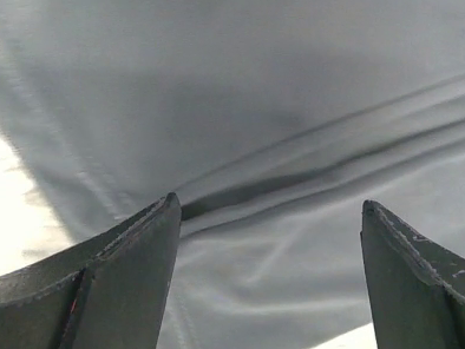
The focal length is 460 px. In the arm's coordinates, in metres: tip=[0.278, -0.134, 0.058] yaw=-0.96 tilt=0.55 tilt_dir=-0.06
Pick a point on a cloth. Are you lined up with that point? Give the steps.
Cloth: pixel (434, 44)
Where the gripper would land: (232, 148)
Gap right in the image ≈ 0.090 m
Gap up in the image ≈ 0.037 m
Image right, in the arm's axes = (cos(yaw), sin(yaw)) = (cos(-0.96), sin(-0.96)) = (0.574, -0.819)
Image up, in the arm's axes = (-sin(yaw), cos(yaw)) = (0.819, 0.574)
Move = gap right · image right + gap up · image up = 0.090 · (0.574, -0.819) + 0.037 · (0.819, 0.574) = (0.082, -0.052) m
Goal = tip + move = (0.278, -0.134) + (0.082, -0.052) = (0.360, -0.186) m
Distance to move = √(0.082² + (-0.052)²) = 0.097 m
Lined up (within 0.02 m)? 0.097 ≥ 0.02, so no
